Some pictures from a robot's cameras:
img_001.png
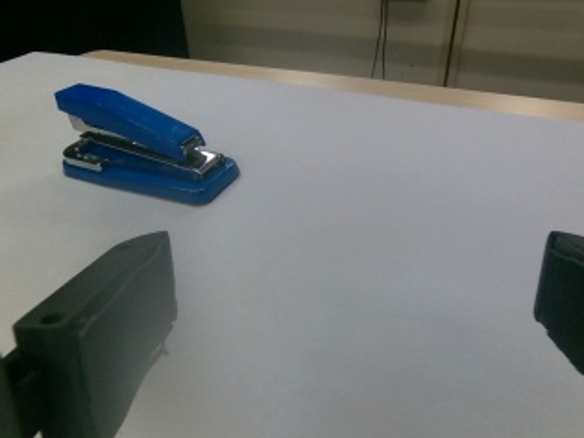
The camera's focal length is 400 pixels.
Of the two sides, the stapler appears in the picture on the left.
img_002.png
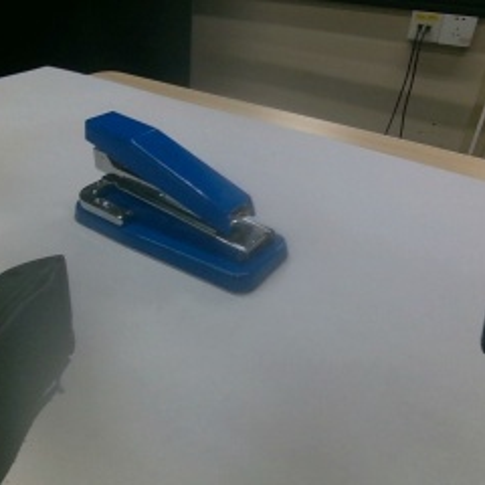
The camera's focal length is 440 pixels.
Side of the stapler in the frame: left.
